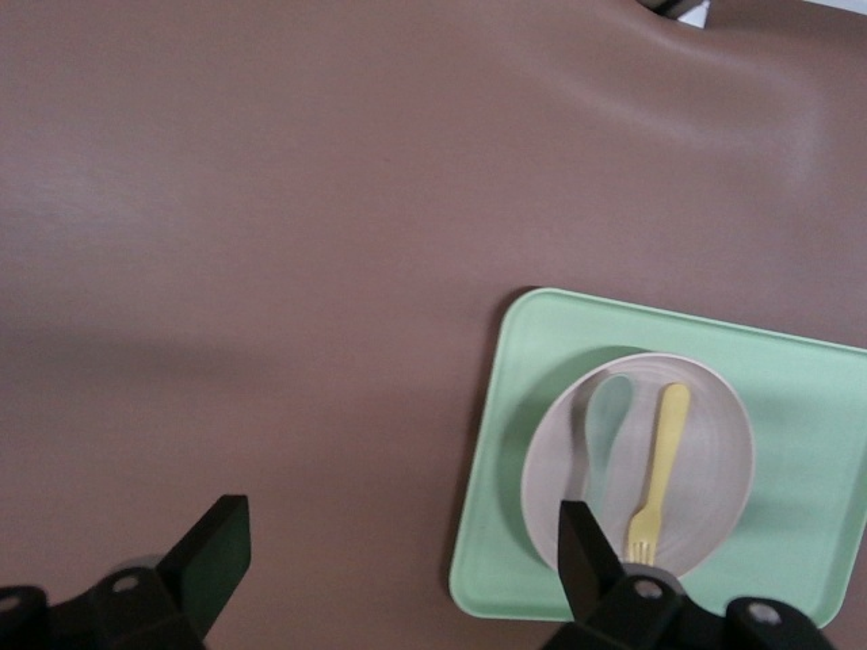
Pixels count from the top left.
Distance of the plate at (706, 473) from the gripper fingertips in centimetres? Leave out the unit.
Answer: 36.1
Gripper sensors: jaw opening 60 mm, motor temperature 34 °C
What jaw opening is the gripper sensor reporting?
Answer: 60 mm
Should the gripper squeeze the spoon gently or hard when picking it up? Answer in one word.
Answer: Gently
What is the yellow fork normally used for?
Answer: Picking up food to eat
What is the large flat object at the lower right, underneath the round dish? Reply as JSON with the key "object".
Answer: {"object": "tray"}
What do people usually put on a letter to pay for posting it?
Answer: A postage stamp
